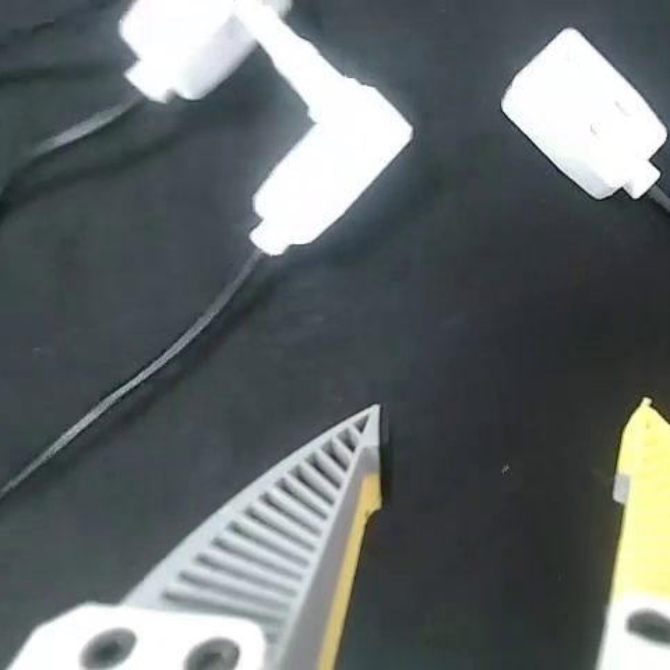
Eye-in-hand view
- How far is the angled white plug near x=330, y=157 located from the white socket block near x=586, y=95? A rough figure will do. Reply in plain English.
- distance from the angled white plug to the white socket block is roughly 9 cm
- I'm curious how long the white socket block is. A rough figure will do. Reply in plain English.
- Measured along its longest side, the white socket block is about 6 cm.
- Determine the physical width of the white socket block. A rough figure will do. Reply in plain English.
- A gripper closing on the white socket block needs an opening of about 3 cm.
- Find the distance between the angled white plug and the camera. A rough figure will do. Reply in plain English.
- Along the camera's viewing axis, the angled white plug is 19 cm out.
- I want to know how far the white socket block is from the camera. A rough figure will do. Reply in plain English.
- The depth of the white socket block is 21 cm.
